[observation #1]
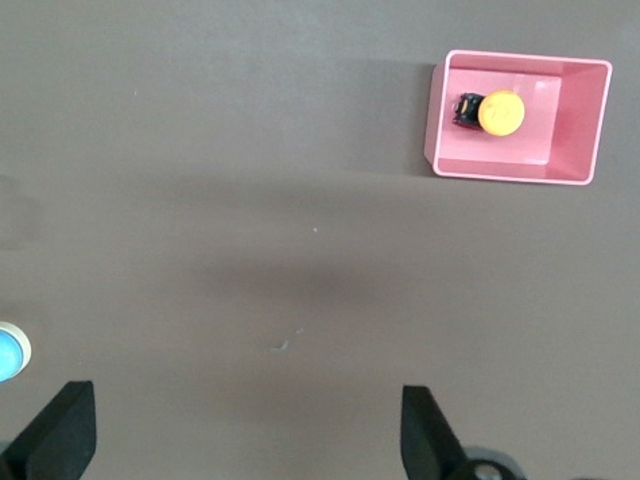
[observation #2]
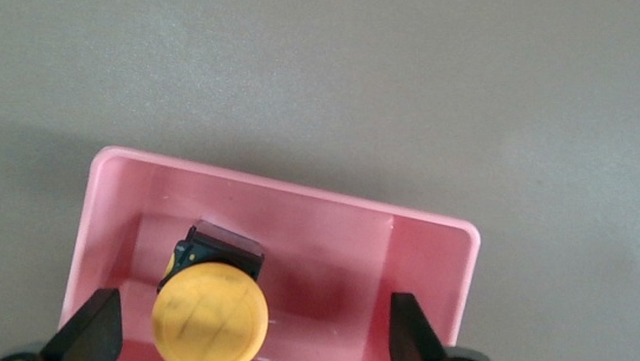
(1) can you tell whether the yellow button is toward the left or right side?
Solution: left
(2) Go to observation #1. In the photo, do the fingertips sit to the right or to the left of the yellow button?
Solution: left
